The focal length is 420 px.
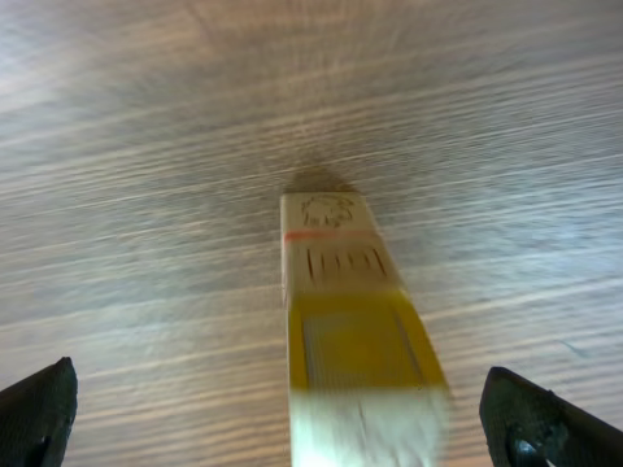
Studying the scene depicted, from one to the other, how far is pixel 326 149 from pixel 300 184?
0.052ft

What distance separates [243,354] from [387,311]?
0.11 meters

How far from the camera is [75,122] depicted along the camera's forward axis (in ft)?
0.44

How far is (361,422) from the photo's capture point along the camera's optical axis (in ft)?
0.26

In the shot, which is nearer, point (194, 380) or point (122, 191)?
point (122, 191)

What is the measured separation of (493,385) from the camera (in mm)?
93

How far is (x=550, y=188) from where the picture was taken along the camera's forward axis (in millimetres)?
161

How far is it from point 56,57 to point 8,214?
63mm

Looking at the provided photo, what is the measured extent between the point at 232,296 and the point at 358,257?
0.07 metres

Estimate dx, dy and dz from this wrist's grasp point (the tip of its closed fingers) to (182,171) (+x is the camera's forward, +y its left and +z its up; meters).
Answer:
(0.052, 0.038, 0.057)

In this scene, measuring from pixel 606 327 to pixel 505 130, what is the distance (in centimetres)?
11.2

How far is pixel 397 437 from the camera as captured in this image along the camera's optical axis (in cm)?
8.1

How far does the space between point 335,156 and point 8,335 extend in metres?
0.16

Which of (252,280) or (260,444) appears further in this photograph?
(260,444)

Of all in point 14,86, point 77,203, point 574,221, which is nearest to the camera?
point 14,86

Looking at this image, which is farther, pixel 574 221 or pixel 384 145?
pixel 574 221

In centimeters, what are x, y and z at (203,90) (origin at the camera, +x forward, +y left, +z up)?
(13.4, 3.5, 4.6)

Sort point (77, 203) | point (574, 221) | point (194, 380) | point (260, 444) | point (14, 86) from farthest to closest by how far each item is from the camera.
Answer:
point (260, 444) → point (194, 380) → point (574, 221) → point (77, 203) → point (14, 86)

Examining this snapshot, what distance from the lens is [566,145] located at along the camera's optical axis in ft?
0.50

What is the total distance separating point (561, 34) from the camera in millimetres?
136

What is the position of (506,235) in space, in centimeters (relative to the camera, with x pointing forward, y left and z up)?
(17.0, -7.6, -0.1)

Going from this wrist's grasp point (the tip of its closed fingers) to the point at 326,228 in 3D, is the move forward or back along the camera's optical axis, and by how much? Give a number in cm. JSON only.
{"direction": "forward", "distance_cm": 3.6}

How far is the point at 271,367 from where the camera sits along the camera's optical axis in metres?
0.20

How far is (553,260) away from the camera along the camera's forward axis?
6.98 inches

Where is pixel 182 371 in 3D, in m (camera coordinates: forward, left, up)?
(0.192, 0.061, -0.065)

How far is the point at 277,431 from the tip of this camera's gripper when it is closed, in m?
0.14

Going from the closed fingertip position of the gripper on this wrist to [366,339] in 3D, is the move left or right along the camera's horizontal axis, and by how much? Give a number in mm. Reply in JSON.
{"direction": "right", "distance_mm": 19}
